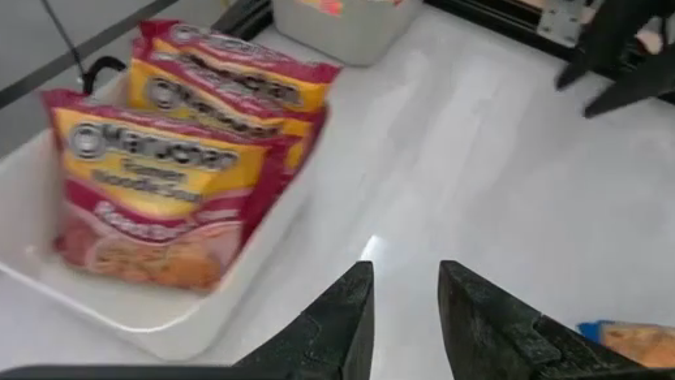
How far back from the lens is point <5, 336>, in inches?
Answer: Approx. 10.2 in.
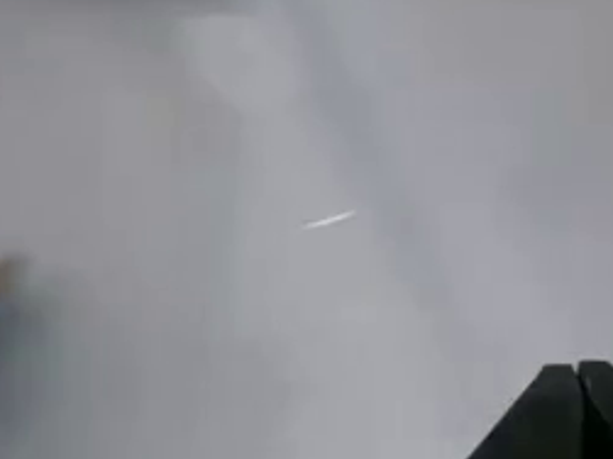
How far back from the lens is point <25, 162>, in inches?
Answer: Approx. 12.9 in.
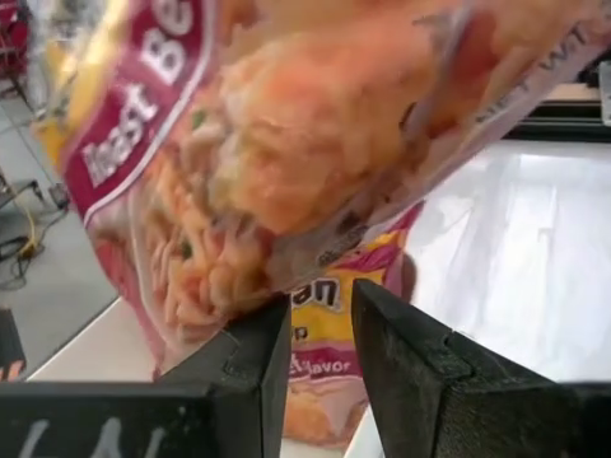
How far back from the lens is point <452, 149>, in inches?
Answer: Approx. 2.9 in.
